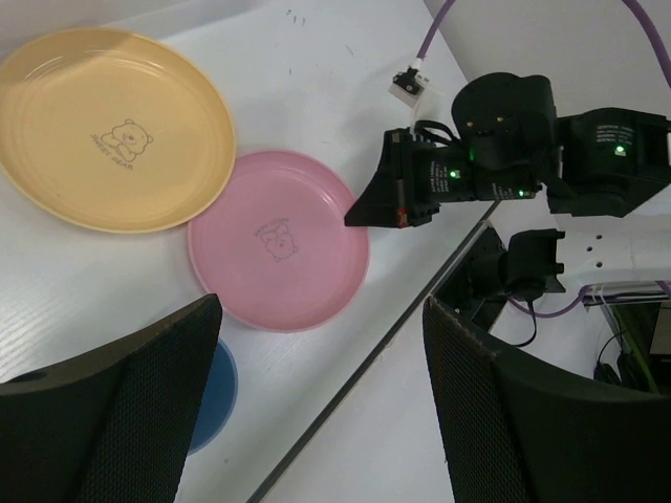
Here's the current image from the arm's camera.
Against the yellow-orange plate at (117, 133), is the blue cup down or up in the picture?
Down.
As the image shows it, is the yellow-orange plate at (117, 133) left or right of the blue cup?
Left.
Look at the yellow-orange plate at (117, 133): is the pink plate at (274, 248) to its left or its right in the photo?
Right.
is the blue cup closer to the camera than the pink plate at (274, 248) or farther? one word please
Closer.
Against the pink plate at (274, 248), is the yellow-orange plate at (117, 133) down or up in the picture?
Up.
